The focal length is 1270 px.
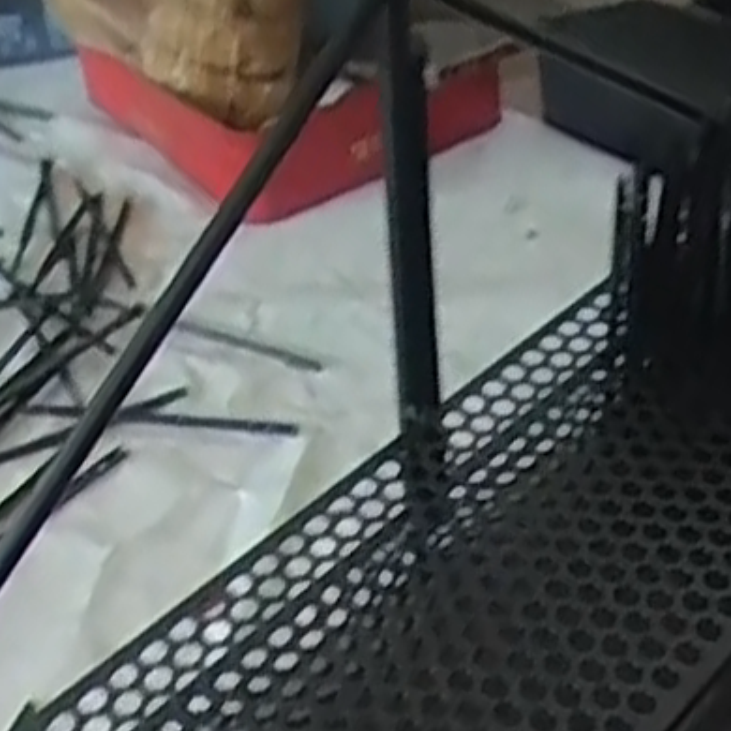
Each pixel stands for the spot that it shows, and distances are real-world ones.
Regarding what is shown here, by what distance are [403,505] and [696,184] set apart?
0.158 metres

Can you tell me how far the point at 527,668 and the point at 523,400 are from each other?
12.0 cm

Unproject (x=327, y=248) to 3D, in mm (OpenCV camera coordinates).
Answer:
(-21, -64, 692)

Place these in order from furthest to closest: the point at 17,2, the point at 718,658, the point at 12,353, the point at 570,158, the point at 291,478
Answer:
the point at 17,2, the point at 570,158, the point at 12,353, the point at 291,478, the point at 718,658

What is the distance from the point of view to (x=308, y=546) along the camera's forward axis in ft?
1.380

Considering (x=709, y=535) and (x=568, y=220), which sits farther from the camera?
(x=568, y=220)

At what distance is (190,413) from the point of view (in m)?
0.595

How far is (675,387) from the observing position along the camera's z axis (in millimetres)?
470

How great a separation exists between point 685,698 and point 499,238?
1.173ft

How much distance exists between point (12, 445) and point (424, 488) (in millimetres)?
229

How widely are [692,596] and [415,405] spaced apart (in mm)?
125

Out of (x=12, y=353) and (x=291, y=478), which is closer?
(x=291, y=478)

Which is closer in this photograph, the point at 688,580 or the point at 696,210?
the point at 688,580

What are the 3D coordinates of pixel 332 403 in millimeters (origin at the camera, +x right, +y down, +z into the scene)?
(-16, 18, 604)

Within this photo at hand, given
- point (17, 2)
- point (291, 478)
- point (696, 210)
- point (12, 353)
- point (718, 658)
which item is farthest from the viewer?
point (17, 2)

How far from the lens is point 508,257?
0.675m

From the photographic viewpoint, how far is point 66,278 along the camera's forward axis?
673 mm

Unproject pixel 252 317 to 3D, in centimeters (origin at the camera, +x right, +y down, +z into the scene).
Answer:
(-5.8, -2.4, 65.0)

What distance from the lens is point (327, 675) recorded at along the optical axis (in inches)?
14.72

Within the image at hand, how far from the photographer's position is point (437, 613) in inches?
15.61

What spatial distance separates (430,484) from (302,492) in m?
0.119

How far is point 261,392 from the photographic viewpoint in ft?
2.008

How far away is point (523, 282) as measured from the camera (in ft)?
2.174
